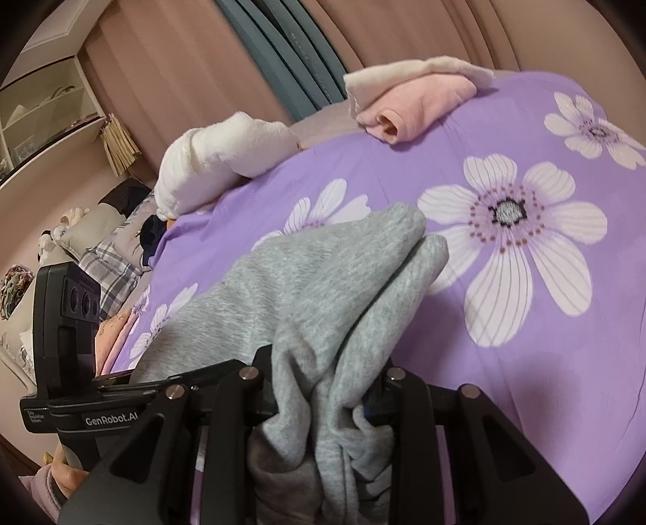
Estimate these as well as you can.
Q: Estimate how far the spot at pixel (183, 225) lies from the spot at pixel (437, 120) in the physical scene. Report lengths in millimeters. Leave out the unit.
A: 652
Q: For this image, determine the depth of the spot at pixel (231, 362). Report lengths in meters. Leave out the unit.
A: 0.14
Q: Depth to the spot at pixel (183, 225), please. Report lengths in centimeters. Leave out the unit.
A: 60
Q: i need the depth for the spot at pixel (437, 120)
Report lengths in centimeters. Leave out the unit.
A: 34
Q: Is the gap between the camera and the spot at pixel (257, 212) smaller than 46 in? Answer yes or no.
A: Yes.
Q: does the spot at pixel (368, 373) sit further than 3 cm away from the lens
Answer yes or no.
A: Yes.
